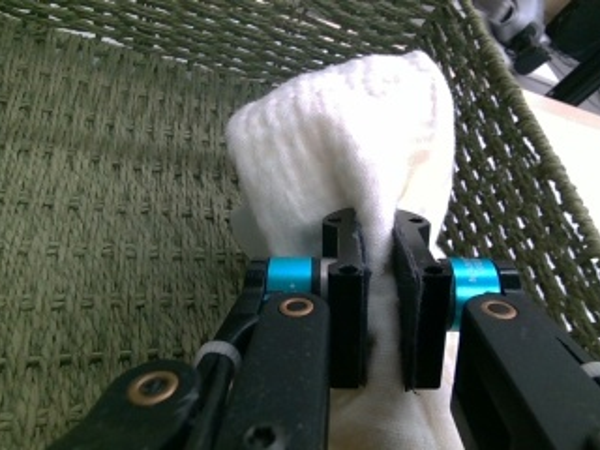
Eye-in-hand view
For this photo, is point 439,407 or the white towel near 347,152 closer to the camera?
Point 439,407.

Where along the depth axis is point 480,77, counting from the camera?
219 millimetres.

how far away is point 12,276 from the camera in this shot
172 millimetres.

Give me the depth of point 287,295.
75 millimetres.

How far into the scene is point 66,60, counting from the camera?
237 millimetres.

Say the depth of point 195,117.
254 millimetres.

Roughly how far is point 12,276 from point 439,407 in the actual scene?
171 millimetres.

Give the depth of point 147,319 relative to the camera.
182 millimetres.

